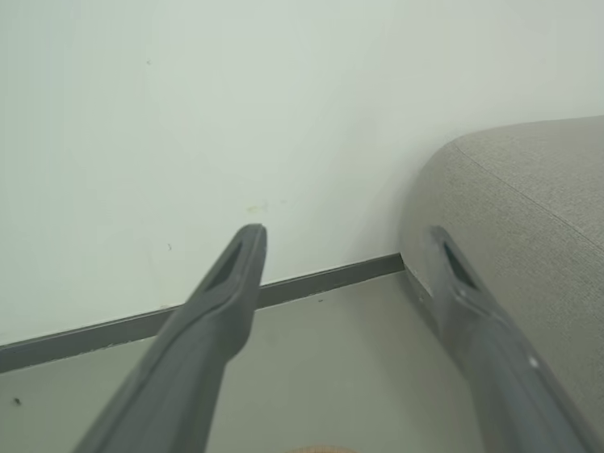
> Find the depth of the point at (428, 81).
about 58.2 cm
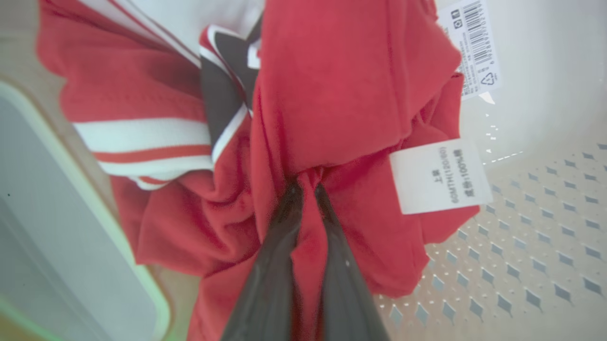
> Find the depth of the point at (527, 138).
about 17.2 cm
